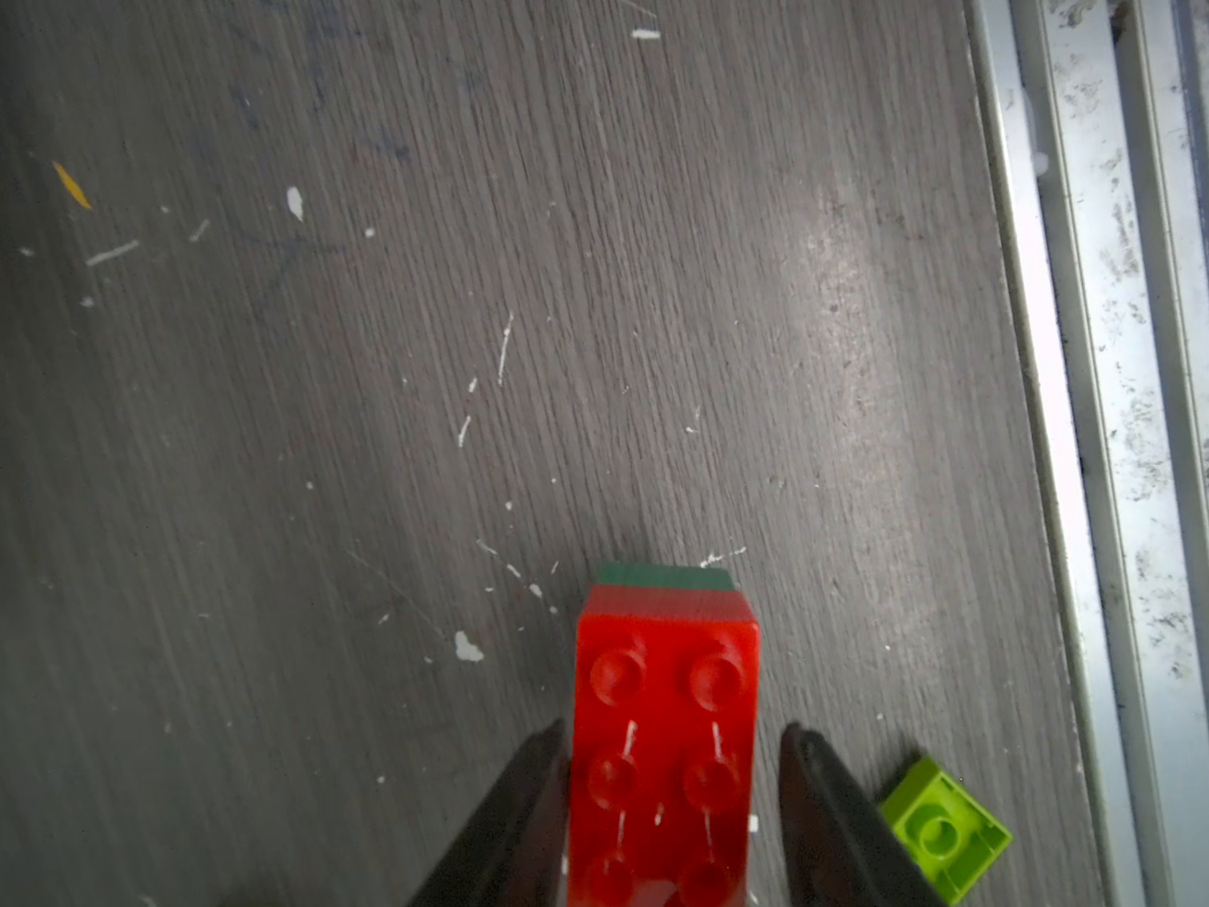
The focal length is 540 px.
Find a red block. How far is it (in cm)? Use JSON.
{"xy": [668, 651], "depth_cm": 8.7}
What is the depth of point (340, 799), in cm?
17.4
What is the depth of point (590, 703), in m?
0.086
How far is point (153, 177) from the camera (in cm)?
16.1
